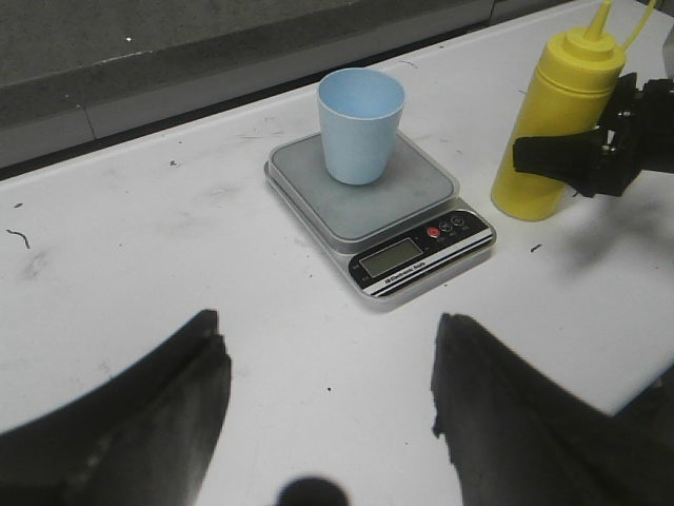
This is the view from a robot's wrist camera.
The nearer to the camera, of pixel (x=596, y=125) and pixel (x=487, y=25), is pixel (x=596, y=125).
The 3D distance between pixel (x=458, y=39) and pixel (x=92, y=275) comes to 0.59 m.
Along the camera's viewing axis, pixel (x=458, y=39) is 0.76 m out.
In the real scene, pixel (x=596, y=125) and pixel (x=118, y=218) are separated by 0.43 m, point to point.
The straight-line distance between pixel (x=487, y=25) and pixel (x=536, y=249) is 0.45 m.
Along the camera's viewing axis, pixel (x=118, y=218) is 0.48 m out.
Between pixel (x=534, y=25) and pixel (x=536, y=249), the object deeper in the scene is pixel (x=534, y=25).
